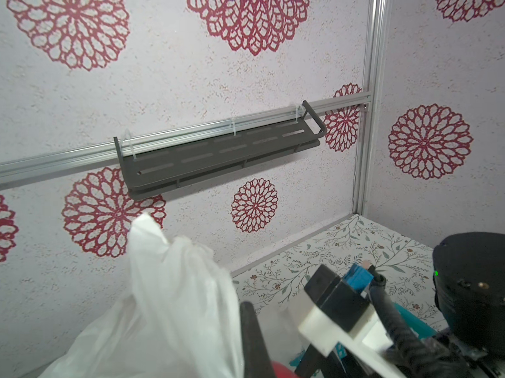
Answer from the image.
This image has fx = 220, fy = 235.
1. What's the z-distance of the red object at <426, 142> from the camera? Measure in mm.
Approximately 641 mm.
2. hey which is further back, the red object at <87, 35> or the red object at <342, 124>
The red object at <342, 124> is farther.
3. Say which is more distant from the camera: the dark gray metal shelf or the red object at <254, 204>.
The farther one is the red object.
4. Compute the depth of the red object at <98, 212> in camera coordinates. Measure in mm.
Approximately 482 mm.
